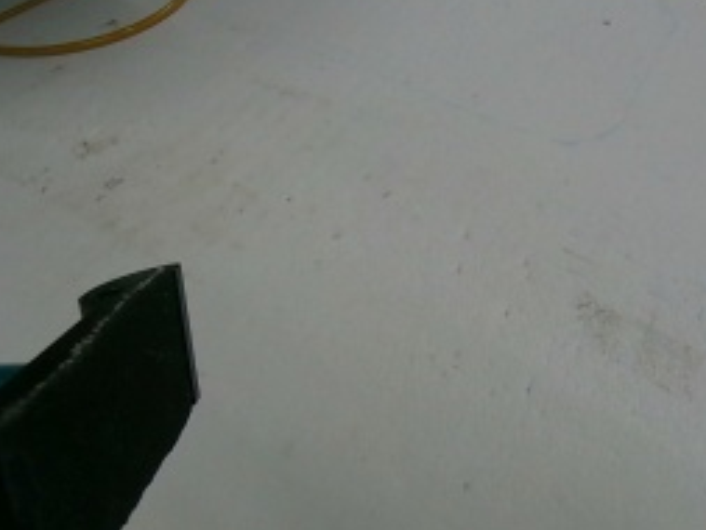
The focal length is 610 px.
Q1. What is the depth value of the spot at 207,185? Reply in plain English.
A1. It's about 0.288 meters away.

Q2. Which of these is closer to the viewer: the spot at 470,4 or the spot at 397,285? Reply in plain English.
A2. It's the spot at 397,285.

Q3. Could you check if the spot at 375,32 is closer to the camera than 0.15 meters? (yes/no)
A3. No.

